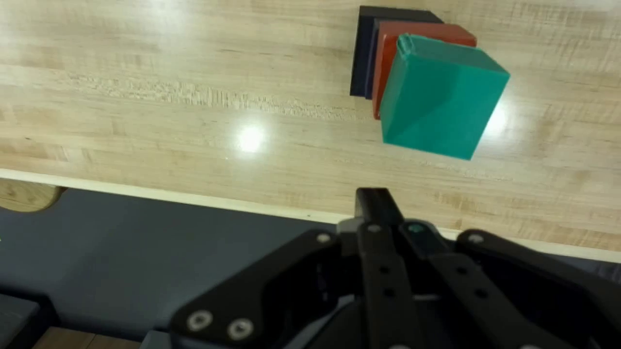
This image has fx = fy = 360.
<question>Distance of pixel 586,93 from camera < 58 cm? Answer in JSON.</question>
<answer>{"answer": true}</answer>
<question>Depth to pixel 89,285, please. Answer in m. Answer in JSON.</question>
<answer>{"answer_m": 2.220}</answer>
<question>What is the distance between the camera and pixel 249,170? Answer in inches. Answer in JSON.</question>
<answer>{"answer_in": 18.1}</answer>
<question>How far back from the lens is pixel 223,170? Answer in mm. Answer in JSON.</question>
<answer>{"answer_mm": 465}</answer>
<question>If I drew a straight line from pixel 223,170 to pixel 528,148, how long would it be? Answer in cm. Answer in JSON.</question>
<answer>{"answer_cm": 36.0}</answer>
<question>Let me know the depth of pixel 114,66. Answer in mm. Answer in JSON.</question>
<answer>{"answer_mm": 409}</answer>
